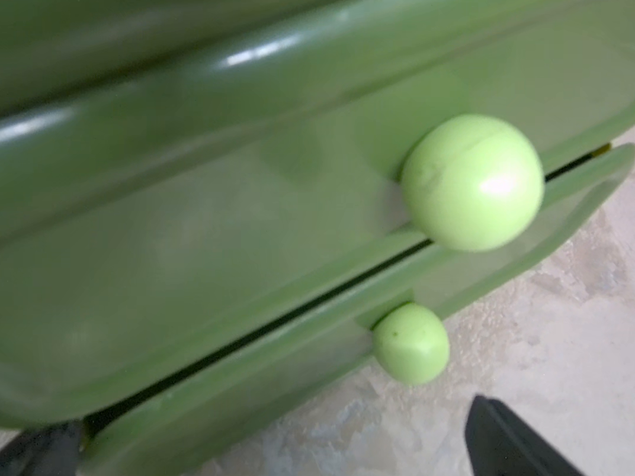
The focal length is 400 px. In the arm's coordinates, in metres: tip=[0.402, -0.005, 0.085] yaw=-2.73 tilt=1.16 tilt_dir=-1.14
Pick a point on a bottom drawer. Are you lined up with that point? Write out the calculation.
Bottom drawer: pixel (284, 405)
Where the gripper would land, going straight down: (290, 465)
Offset right in the image ~ -0.001 m
Offset up in the image ~ 0.015 m
Image right, in the arm's axes = (cos(yaw), sin(yaw)) = (cos(-2.73), sin(-2.73)) = (-0.916, -0.400)
Image up, in the arm's axes = (-sin(yaw), cos(yaw)) = (0.400, -0.916)
Move = offset right * image right + offset up * image up = -0.001 * (-0.916, -0.400) + 0.015 * (0.400, -0.916) = (0.007, -0.013) m
Goal = tip + move = (0.402, -0.005) + (0.007, -0.013) = (0.409, -0.018) m
Length of the move = sqrt(0.007**2 + (-0.013)**2) = 0.015 m
Lined up (within 0.02 m)? 0.015 < 0.02, so yes
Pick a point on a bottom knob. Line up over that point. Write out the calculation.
Bottom knob: pixel (411, 343)
Where the gripper would land, going straight down: (290, 465)
Offset right in the image ~ 0.040 m
Offset up in the image ~ 0.023 m
Image right, in the arm's axes = (cos(yaw), sin(yaw)) = (cos(-2.73), sin(-2.73)) = (-0.916, -0.400)
Image up, in the arm's axes = (-sin(yaw), cos(yaw)) = (0.400, -0.916)
Move = offset right * image right + offset up * image up = 0.040 * (-0.916, -0.400) + 0.023 * (0.400, -0.916) = (-0.027, -0.037) m
Goal = tip + move = (0.402, -0.005) + (-0.027, -0.037) = (0.375, -0.042) m
Length of the move = sqrt((-0.027)**2 + (-0.037)**2) = 0.046 m
Lined up to begin with (within 0.02 m)? 0.046 >= 0.02, so no
